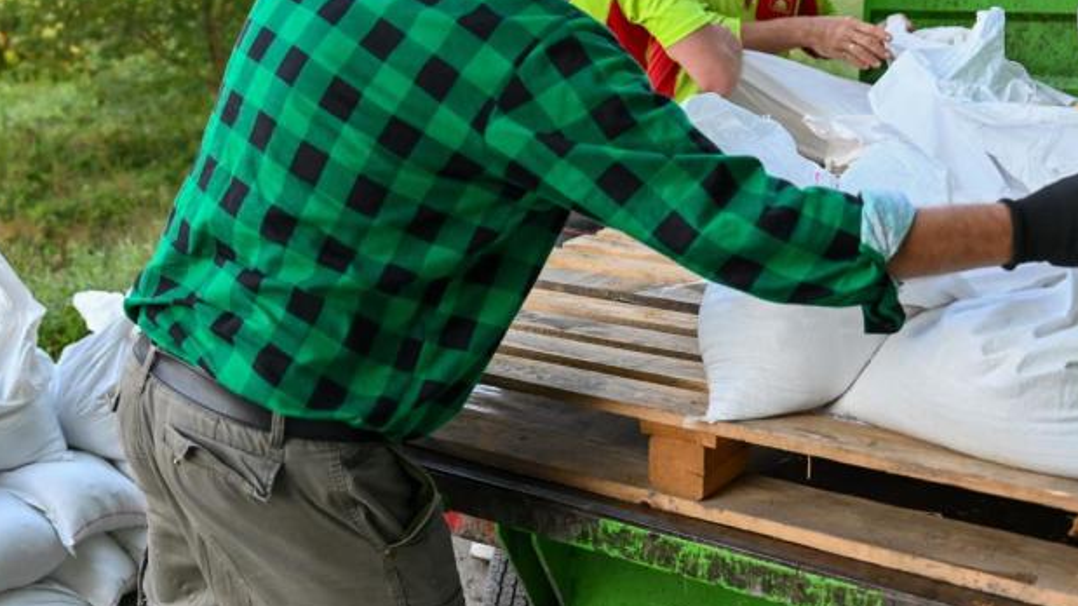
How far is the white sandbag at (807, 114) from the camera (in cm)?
311.7
